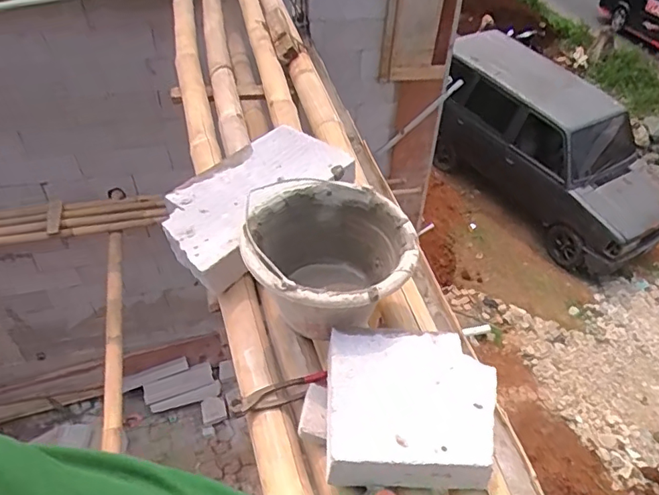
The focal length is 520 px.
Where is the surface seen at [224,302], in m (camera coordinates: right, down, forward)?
(-0.178, 0.095, 0.892)

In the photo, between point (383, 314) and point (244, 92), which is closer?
point (383, 314)

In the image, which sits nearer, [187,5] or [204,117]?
[204,117]

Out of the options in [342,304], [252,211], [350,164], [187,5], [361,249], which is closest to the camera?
[342,304]

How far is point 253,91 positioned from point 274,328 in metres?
0.843

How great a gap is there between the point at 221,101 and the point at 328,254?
2.602ft

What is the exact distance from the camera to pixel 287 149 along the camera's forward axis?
3.502 ft

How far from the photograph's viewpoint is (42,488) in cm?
18.7

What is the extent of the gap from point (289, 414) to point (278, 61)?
1102 mm

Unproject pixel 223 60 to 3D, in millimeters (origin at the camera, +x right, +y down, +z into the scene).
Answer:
(-333, -589, 1711)

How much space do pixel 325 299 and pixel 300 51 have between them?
1030mm

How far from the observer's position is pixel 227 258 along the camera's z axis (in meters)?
0.873

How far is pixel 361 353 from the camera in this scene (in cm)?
70.0

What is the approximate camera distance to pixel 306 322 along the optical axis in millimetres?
812

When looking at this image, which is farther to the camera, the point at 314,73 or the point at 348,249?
the point at 314,73

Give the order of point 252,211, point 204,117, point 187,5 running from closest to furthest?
point 252,211 < point 204,117 < point 187,5

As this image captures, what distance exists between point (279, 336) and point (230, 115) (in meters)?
0.634

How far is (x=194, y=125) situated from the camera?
1244 mm

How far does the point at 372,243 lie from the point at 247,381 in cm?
29.6

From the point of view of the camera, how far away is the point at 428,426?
0.632 metres

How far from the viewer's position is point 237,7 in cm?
211.6

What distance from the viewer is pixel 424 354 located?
708mm

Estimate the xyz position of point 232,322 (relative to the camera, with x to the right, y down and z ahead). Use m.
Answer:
(-0.156, 0.124, 0.850)
